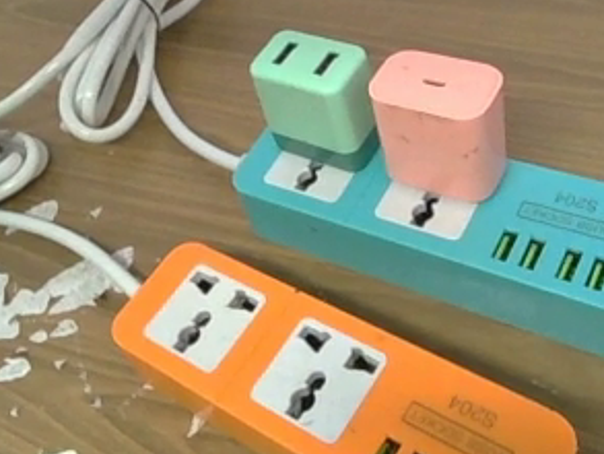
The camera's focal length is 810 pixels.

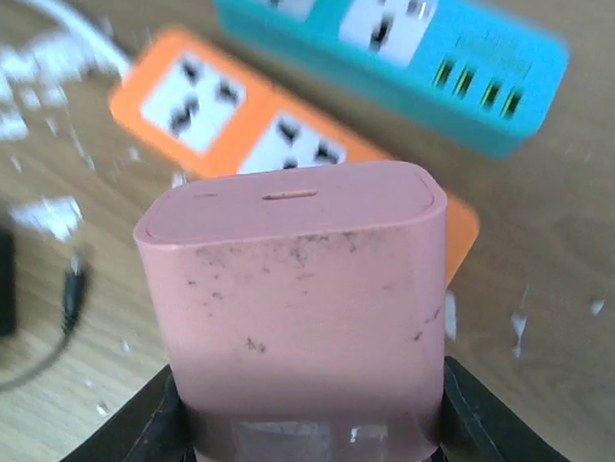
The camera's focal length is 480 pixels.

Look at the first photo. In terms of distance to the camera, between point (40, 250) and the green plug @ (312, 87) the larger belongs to point (40, 250).
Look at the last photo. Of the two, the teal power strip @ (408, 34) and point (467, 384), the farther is the teal power strip @ (408, 34).
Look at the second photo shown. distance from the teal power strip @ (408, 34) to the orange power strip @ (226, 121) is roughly 9 cm
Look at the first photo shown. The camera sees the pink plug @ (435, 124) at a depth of 26 cm.
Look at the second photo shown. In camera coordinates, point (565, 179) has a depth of 23 cm.
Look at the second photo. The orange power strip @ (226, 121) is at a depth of 20 cm.
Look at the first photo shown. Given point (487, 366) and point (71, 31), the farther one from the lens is point (71, 31).
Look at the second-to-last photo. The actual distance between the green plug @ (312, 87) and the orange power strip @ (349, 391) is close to 10 cm.
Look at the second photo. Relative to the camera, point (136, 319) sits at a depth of 22 cm.
